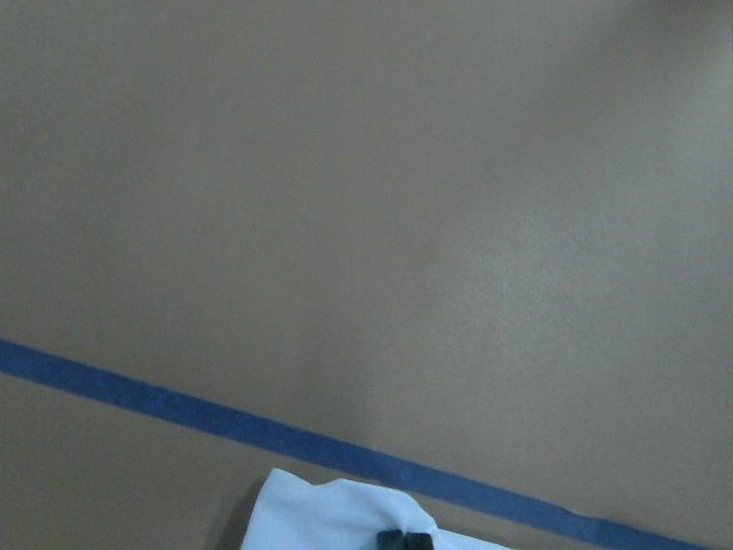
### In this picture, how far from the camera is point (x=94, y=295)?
19.3 cm

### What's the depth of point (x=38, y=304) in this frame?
18.7 cm

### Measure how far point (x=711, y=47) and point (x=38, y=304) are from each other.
40.1 cm

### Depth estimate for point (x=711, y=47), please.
33.9 cm

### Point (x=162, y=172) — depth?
21.6 cm

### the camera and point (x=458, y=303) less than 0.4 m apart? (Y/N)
Y

